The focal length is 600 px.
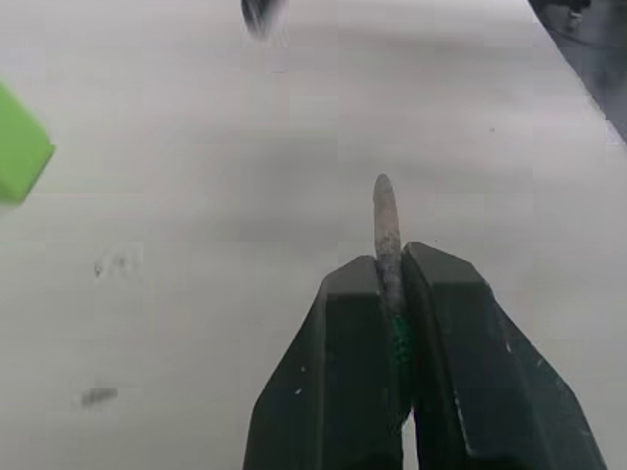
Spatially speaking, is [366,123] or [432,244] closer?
[432,244]

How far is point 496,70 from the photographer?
10.63 inches

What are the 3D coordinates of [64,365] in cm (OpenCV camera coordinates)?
(-5.6, 2.9, 13.7)

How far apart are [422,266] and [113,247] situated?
10.9 centimetres

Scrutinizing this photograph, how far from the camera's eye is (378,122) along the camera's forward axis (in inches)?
8.91

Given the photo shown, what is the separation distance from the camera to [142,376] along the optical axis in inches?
5.35

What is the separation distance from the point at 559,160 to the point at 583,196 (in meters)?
0.02

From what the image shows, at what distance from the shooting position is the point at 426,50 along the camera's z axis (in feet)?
0.93

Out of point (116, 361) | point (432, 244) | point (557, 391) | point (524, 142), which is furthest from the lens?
point (524, 142)

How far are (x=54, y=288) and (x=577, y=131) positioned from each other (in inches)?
7.64

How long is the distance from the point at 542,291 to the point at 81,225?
0.430 feet

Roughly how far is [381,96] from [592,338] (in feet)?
0.43

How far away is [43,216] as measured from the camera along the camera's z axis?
0.18 metres

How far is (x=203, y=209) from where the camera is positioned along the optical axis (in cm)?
18.1

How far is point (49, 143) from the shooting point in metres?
0.20

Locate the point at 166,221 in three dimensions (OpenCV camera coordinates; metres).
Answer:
(-0.043, -0.004, 0.177)

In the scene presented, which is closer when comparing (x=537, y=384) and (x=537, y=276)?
(x=537, y=384)

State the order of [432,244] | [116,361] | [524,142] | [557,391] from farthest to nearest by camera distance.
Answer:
1. [524,142]
2. [432,244]
3. [116,361]
4. [557,391]

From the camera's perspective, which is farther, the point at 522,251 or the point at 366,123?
the point at 366,123

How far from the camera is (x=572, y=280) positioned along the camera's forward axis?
0.17 m

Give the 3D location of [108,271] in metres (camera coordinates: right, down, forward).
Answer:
(-0.054, 0.010, 0.161)

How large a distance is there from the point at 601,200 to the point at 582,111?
6.5 cm

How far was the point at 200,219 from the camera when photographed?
17.8 cm
